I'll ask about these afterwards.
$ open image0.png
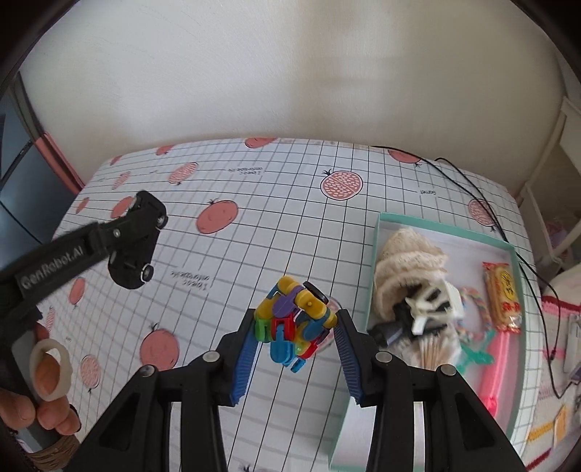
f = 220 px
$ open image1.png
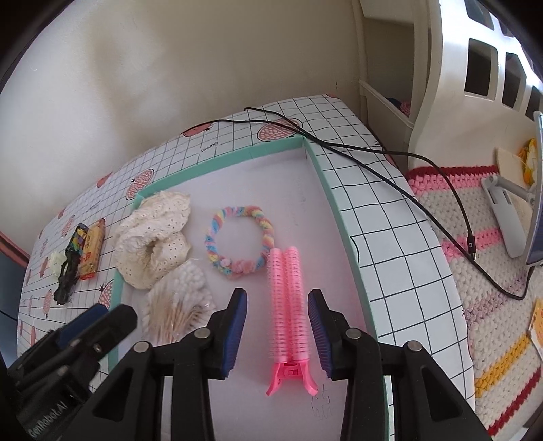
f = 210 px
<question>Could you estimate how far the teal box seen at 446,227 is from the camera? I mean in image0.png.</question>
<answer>24.4 centimeters.</answer>
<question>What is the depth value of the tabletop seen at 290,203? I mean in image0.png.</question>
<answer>32.4 centimeters.</answer>
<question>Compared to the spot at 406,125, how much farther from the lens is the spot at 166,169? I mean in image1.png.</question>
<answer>7.0 centimeters.</answer>
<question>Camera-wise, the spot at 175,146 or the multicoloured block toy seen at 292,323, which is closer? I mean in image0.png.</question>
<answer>The multicoloured block toy seen at 292,323.</answer>
